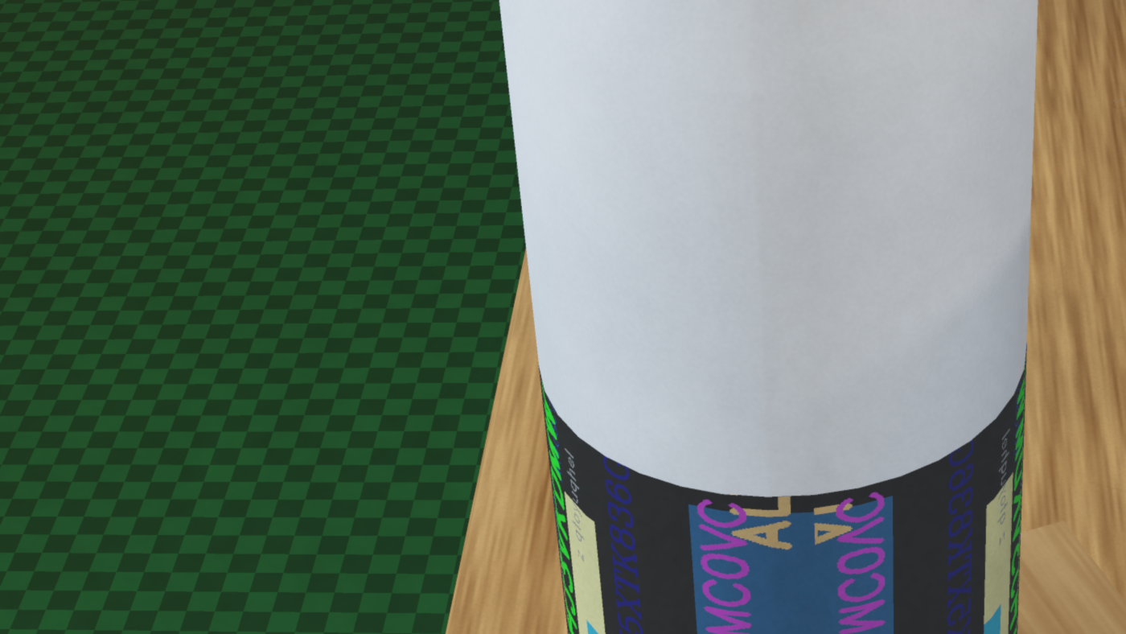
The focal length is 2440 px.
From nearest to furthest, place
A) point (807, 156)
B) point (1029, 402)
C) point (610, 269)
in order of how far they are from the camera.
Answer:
point (807, 156) → point (610, 269) → point (1029, 402)

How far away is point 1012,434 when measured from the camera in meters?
0.430

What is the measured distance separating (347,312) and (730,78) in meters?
1.740

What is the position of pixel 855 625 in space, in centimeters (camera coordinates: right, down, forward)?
(5.1, 5.4, 42.5)

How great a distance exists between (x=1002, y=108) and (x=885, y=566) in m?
0.085

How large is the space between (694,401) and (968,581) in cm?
6.9

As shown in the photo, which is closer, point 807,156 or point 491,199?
point 807,156

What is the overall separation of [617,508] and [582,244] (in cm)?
5.4

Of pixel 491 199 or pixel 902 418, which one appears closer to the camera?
pixel 902 418

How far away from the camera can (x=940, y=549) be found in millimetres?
423

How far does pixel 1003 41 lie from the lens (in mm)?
377

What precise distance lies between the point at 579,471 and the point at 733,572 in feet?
0.109

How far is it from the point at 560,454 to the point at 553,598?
0.635 ft

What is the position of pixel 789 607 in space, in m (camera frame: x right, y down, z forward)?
(0.039, 0.050, 0.421)

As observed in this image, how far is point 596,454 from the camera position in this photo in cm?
42.2

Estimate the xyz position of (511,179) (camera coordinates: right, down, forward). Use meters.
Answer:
(-0.047, -0.126, 2.246)

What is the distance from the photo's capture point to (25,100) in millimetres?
2447

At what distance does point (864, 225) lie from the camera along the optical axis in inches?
14.88

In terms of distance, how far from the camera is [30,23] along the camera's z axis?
2584 mm

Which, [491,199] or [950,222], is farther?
[491,199]

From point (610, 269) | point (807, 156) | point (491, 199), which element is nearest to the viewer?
point (807, 156)

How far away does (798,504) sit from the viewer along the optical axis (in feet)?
1.338

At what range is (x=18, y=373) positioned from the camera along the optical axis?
2056 millimetres
